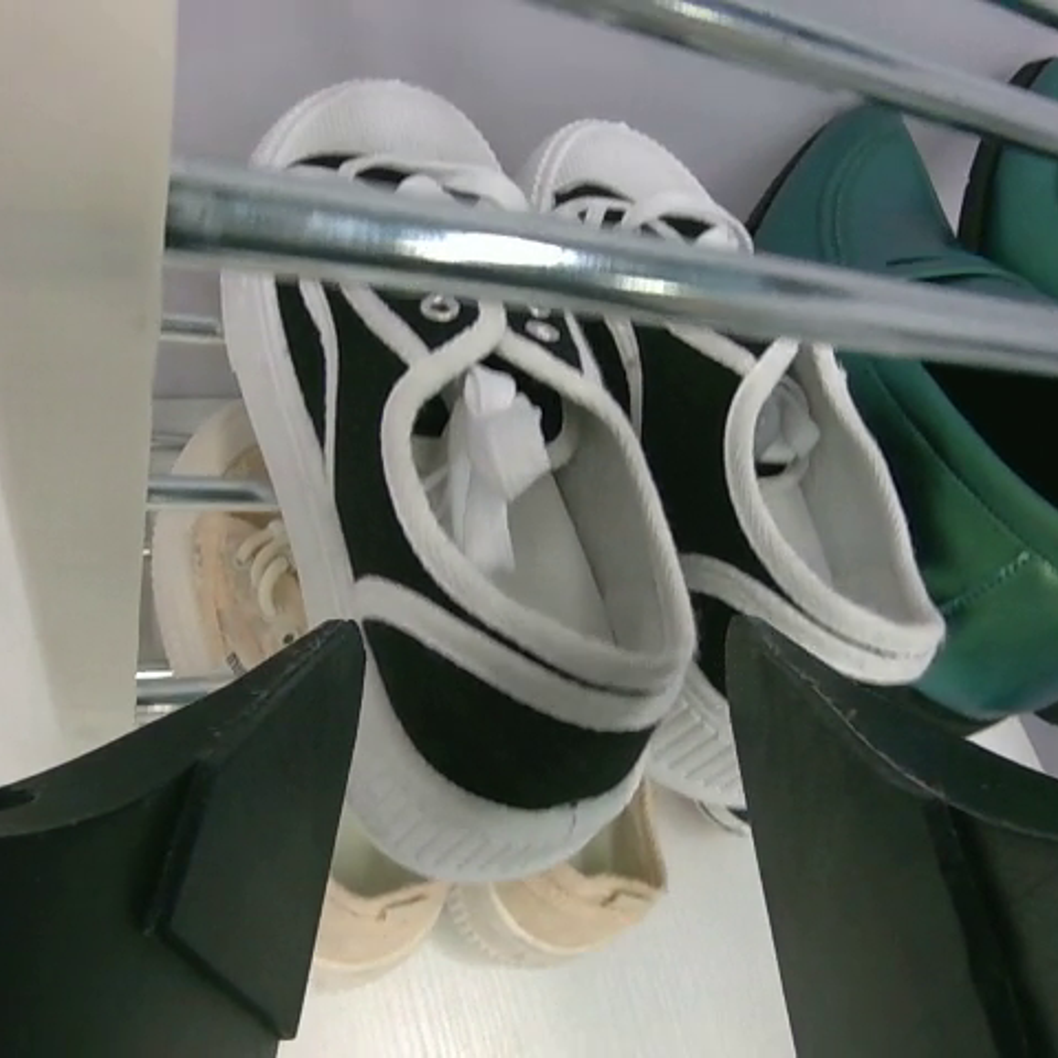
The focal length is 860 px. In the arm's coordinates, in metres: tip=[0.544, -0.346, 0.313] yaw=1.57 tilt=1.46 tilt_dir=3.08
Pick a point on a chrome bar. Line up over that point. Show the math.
Chrome bar: at (785, 45)
Spot straight below the gripper: (517, 664)
Offset right in the picture ≈ 0.011 m
Offset up in the picture ≈ 0.077 m
Picture right, in the arm's axes = (cos(yaw), sin(yaw)) = (cos(1.57), sin(1.57)) = (0.001, 1.000)
Picture up, in the arm's axes = (-sin(yaw), cos(yaw)) = (-1.000, 0.001)
Move = offset right × picture right + offset up × picture up = 0.011 × (0.001, 1.000) + 0.077 × (-1.000, 0.001) = (-0.077, 0.011) m
Target = tip + move = (0.544, -0.346) + (-0.077, 0.011) = (0.467, -0.335) m
Length of the move = √((-0.077)² + 0.011²) = 0.078 m
Lined up before moving (within 0.02 m)? 0.078 ≥ 0.02, so no
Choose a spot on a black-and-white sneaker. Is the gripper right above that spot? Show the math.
Black-and-white sneaker: at (477, 516)
Spot straight below the gripper: (517, 664)
Offset right in the picture ≈ -0.009 m
Offset up in the picture ≈ 0.031 m
Picture right, in the arm's axes = (cos(yaw), sin(yaw)) = (cos(1.57), sin(1.57)) = (0.001, 1.000)
Picture up, in the arm's axes = (-sin(yaw), cos(yaw)) = (-1.000, 0.001)
Move = offset right × picture right + offset up × picture up = -0.009 × (0.001, 1.000) + 0.031 × (-1.000, 0.001) = (-0.031, -0.009) m
Target = tip + move = (0.544, -0.346) + (-0.031, -0.009) = (0.513, -0.355) m
Length of the move = √((-0.031)² + (-0.009)²) = 0.032 m
Lined up (within 0.02 m)? 0.032 ≥ 0.02, so no
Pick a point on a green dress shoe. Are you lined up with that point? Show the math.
Green dress shoe: at (1056, 552)
Spot straight below the gripper: (517, 664)
Offset right in the picture ≈ 0.143 m
Offset up in the picture ≈ 0.050 m
Picture right, in the arm's axes = (cos(yaw), sin(yaw)) = (cos(1.57), sin(1.57)) = (0.001, 1.000)
Picture up, in the arm's axes = (-sin(yaw), cos(yaw)) = (-1.000, 0.001)
Move = offset right × picture right + offset up × picture up = 0.143 × (0.001, 1.000) + 0.050 × (-1.000, 0.001) = (-0.050, 0.143) m
Target = tip + move = (0.544, -0.346) + (-0.050, 0.143) = (0.494, -0.203) m
Length of the move = √((-0.050)² + 0.143²) = 0.151 m
Lined up (within 0.02 m)? 0.151 ≥ 0.02, so no
